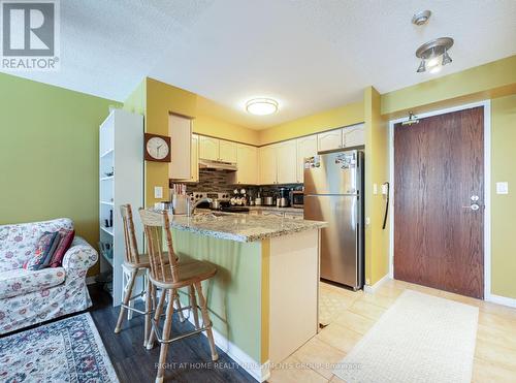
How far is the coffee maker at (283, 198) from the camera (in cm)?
429.7
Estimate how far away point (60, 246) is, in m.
2.318
